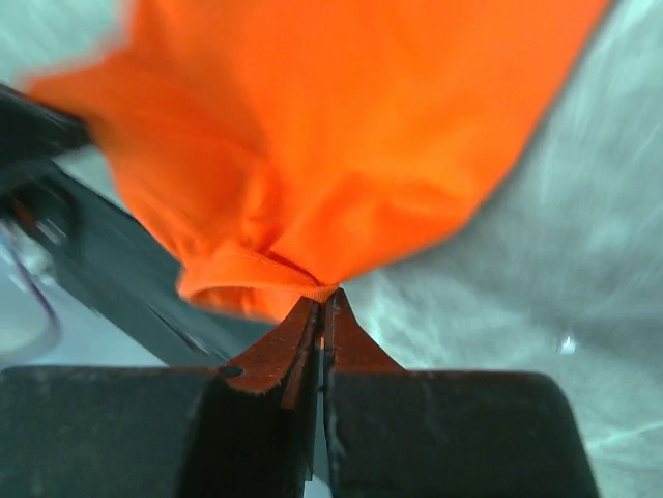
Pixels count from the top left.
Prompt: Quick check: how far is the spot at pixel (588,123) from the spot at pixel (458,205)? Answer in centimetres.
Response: The estimated distance from the spot at pixel (458,205) to the spot at pixel (588,123) is 5.1 centimetres.

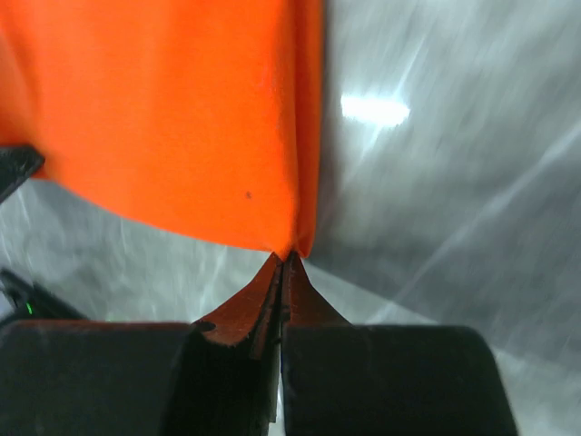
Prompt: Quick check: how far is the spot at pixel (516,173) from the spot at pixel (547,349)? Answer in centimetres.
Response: The estimated distance from the spot at pixel (547,349) to the spot at pixel (516,173) is 6.2 centimetres.

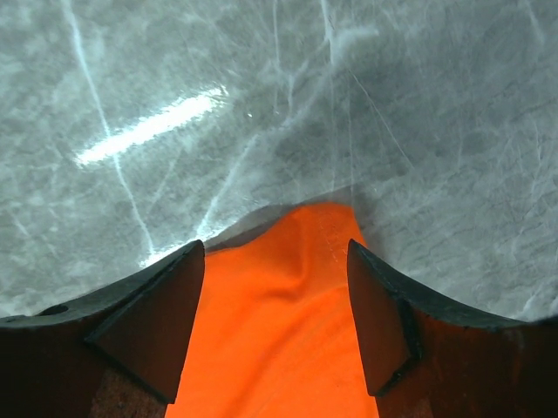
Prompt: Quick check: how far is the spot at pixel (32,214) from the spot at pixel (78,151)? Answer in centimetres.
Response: The estimated distance from the spot at pixel (78,151) to the spot at pixel (32,214) is 5.4 centimetres.

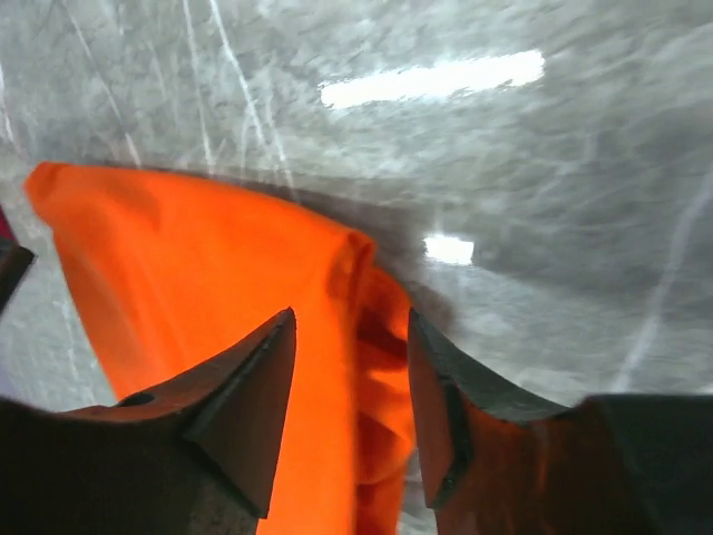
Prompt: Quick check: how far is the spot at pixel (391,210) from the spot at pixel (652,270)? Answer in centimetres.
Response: The estimated distance from the spot at pixel (652,270) to the spot at pixel (391,210) is 9.1 centimetres.

